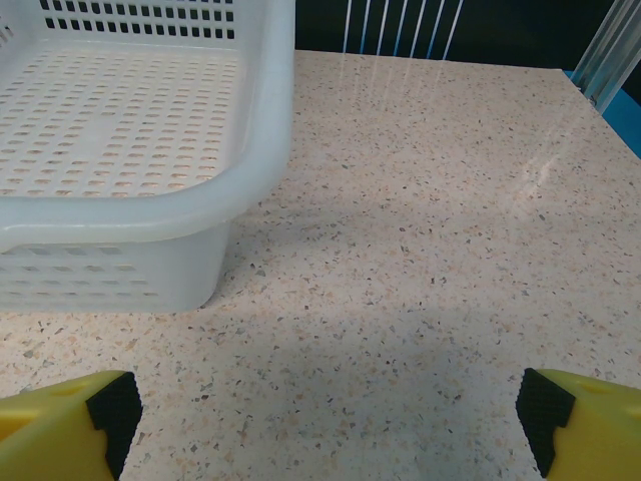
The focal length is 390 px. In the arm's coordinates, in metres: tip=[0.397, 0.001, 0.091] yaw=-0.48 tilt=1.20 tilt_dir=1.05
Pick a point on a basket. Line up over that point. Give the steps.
Basket: at (145, 109)
Going straight down, the gripper lands at: (309, 471)
Gap right in the image ≈ -0.129 m
Gap up in the image ≈ 0.236 m
Image right, in the arm's axes = (cos(yaw), sin(yaw)) = (cos(-0.48), sin(-0.48)) = (0.887, -0.462)
Image up, in the arm's axes = (-sin(yaw), cos(yaw)) = (0.462, 0.887)
Move = gap right * image right + gap up * image up = -0.129 * (0.887, -0.462) + 0.236 * (0.462, 0.887) = (-0.005, 0.269) m
New position = tip + move = (0.397, 0.001) + (-0.005, 0.269) = (0.392, 0.270) m
Length of the move = sqrt((-0.005)^2 + 0.269^2) = 0.269 m
Lined up already (within 0.02 m)? 0.269 >= 0.02, so no
